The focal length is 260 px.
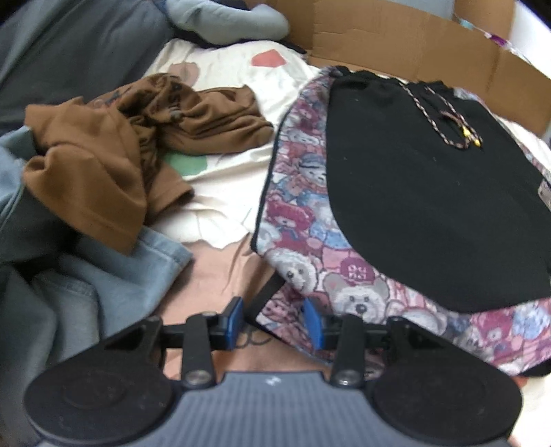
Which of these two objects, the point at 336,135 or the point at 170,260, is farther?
the point at 336,135

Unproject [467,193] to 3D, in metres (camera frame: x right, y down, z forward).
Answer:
(0.213, -0.060, 0.217)

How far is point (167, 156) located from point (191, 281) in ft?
0.51

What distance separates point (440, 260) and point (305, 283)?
0.12 metres

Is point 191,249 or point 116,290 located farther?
point 191,249

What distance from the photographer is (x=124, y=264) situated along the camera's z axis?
0.19m

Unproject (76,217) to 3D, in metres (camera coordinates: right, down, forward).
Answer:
(-0.135, -0.021, 0.138)

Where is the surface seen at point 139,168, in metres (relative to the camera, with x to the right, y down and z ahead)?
(-0.123, -0.074, 0.207)

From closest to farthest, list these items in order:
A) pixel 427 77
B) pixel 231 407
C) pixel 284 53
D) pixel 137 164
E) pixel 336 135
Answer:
pixel 231 407 → pixel 137 164 → pixel 336 135 → pixel 284 53 → pixel 427 77

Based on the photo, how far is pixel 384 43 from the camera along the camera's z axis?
43.3cm

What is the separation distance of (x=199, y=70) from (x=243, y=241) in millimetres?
344

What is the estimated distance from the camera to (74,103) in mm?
164

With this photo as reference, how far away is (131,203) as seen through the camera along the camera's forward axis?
17.6 centimetres

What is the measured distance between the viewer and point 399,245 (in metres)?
0.19

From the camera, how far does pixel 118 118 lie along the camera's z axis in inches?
7.62

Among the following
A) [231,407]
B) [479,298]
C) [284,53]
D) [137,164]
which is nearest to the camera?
[231,407]

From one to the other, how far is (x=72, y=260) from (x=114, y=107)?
15.7 cm

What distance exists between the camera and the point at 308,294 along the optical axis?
0.510 ft

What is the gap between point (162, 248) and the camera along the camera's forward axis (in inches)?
7.58

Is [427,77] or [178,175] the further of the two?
[427,77]

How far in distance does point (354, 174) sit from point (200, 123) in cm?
16.5

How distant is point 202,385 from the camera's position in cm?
5.7

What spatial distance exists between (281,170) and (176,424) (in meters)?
0.21
